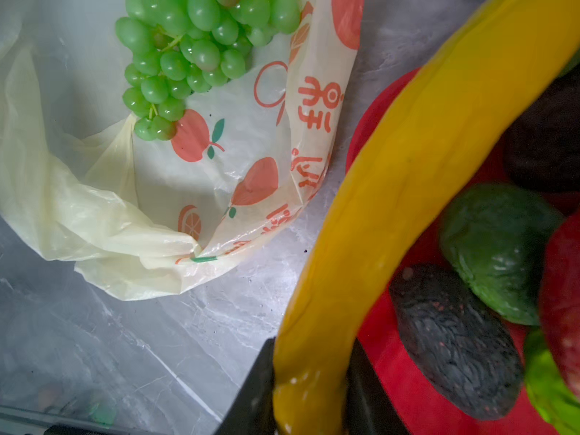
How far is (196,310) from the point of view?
0.813ft

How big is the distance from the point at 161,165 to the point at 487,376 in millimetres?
277

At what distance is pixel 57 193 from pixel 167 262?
94 mm

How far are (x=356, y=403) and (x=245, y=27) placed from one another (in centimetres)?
20.7

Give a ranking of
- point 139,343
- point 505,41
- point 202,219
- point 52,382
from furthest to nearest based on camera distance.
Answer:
point 52,382
point 139,343
point 202,219
point 505,41

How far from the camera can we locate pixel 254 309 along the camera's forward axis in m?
0.224

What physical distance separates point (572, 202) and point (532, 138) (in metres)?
0.036

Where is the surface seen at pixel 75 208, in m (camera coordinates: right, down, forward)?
(-0.160, -0.007, 0.193)

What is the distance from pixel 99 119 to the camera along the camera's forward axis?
0.847ft

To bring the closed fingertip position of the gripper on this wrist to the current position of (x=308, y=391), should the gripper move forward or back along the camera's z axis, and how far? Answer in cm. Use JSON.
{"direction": "back", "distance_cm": 2.7}

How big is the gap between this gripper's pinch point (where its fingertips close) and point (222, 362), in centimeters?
18.5

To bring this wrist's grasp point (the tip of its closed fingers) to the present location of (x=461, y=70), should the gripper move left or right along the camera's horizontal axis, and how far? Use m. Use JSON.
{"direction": "right", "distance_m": 0.037}

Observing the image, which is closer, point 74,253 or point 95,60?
point 74,253

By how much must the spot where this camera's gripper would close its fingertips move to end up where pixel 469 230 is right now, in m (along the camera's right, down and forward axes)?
(0.084, -0.043, 0.022)

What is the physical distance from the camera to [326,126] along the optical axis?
137mm

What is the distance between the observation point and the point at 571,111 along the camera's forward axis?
9.3 cm

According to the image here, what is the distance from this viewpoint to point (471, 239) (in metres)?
0.117

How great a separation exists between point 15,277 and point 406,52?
51.1cm

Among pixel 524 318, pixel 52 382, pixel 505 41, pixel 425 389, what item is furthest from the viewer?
pixel 52 382

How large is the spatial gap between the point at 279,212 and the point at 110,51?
238 millimetres

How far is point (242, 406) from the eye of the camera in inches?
2.54

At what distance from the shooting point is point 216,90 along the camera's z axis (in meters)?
0.208

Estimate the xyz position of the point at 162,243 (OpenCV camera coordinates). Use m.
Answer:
(-0.092, 0.017, 0.184)

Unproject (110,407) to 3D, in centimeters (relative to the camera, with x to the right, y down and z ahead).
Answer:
(-21.9, 21.7, 31.6)

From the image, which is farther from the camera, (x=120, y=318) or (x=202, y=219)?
(x=120, y=318)

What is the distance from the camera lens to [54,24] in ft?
0.861

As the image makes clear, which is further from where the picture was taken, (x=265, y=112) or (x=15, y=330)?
(x=15, y=330)
